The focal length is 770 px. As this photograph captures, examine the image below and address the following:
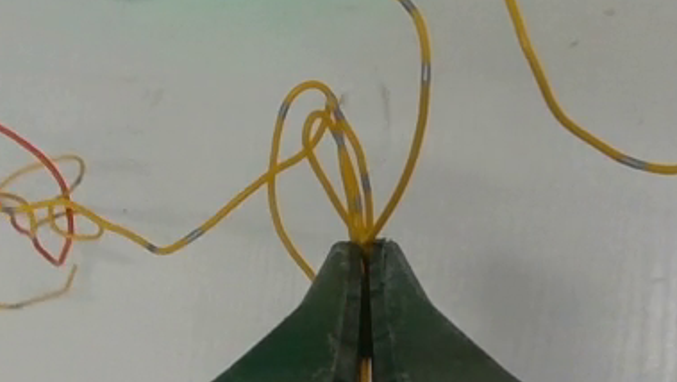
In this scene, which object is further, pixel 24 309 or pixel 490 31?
pixel 24 309

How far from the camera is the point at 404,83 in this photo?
286mm

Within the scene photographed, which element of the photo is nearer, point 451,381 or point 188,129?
point 451,381

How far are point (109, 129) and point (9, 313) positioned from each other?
0.086 m

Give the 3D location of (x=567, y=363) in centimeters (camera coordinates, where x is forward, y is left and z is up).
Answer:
(25.8, -7.7, -5.8)

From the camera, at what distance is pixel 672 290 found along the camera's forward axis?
0.822ft

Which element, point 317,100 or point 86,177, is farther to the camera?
point 86,177

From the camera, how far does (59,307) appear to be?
1.033ft

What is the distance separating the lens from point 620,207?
25.8cm

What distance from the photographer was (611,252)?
0.845ft

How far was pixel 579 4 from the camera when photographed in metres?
0.270

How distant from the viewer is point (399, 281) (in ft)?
0.395

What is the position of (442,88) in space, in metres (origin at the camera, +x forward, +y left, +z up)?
(0.281, -0.038, 0.039)

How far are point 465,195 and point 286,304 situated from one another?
0.255ft

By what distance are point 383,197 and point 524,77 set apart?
0.067 meters

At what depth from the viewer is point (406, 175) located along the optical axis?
0.277 meters

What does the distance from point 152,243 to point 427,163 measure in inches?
4.47

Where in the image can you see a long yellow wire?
(422,70)
